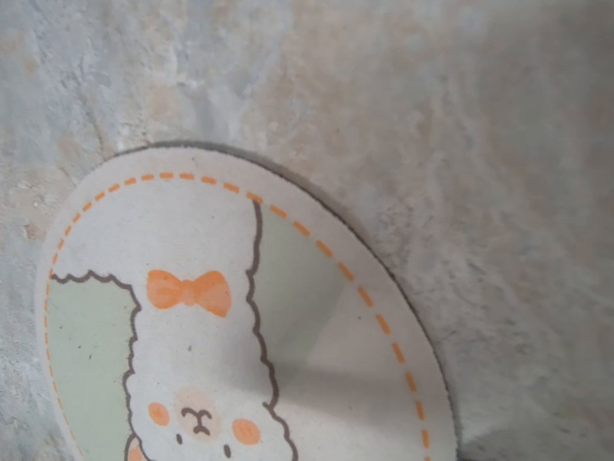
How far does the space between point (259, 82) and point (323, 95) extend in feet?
0.061

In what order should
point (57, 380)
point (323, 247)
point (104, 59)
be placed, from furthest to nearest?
1. point (57, 380)
2. point (104, 59)
3. point (323, 247)

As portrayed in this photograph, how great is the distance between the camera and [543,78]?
71 millimetres

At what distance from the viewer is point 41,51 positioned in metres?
0.129

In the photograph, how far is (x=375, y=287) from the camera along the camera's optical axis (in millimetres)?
92

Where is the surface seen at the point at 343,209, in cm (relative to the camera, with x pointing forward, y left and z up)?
(9.2, -0.9, 0.5)

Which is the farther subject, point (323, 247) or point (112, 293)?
point (112, 293)

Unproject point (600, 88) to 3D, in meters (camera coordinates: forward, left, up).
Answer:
(0.068, -0.055, 0.024)

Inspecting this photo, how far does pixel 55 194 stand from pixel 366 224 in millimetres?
123

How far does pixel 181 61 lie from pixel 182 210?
4.0cm

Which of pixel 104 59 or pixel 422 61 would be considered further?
pixel 104 59

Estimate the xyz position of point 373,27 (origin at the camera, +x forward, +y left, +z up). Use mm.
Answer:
(83, -15, 42)

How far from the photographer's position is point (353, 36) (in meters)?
0.085

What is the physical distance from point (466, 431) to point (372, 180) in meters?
0.065

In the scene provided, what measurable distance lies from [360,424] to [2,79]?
0.173 m

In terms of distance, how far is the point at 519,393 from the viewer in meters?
0.081

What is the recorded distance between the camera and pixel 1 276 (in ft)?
0.550

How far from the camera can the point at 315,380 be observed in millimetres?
104

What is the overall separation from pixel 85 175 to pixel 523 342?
0.146m

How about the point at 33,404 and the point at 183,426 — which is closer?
the point at 183,426

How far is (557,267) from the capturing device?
7.4cm

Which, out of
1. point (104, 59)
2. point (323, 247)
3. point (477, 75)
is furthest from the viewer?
point (104, 59)

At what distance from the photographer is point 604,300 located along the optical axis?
7.2 cm
